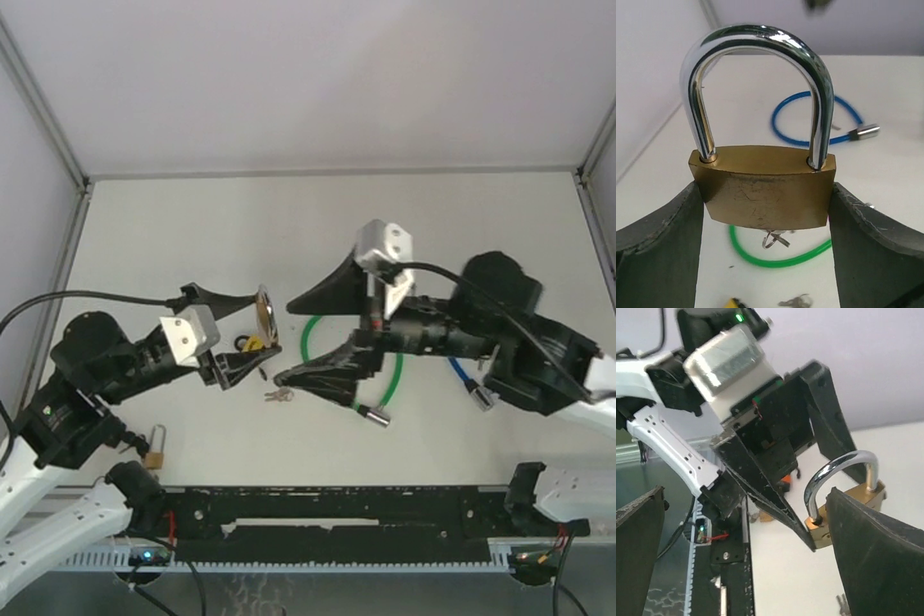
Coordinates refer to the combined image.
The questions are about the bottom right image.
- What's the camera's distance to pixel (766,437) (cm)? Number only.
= 24.6
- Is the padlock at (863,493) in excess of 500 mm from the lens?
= No.
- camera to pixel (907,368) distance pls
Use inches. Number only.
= 29.7
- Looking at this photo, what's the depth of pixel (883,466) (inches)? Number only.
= 28.0
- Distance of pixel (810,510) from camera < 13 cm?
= No.
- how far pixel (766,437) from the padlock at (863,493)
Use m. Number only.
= 0.092
